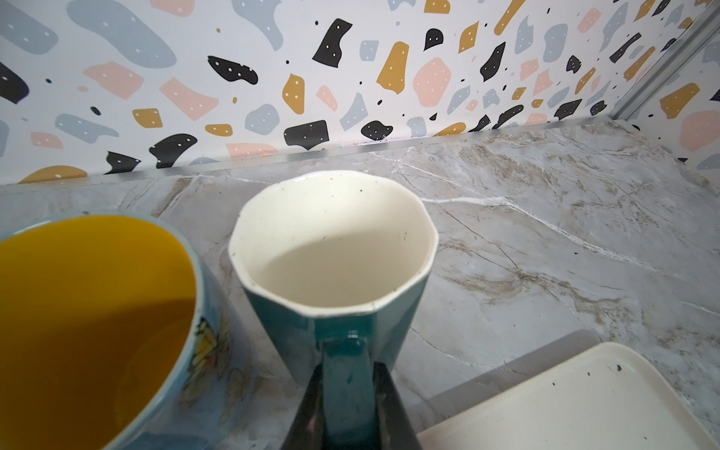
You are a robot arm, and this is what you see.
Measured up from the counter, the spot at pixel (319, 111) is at 3 centimeters.
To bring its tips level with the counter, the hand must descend 10 centimeters.
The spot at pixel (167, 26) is 11 centimeters above the counter.
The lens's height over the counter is 21 centimeters.
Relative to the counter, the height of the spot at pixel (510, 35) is 11 centimeters.
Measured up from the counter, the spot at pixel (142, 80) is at 7 centimeters.
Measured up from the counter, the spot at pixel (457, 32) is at 11 centimeters.
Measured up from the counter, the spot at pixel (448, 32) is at 11 centimeters.
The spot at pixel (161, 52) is 9 centimeters above the counter.
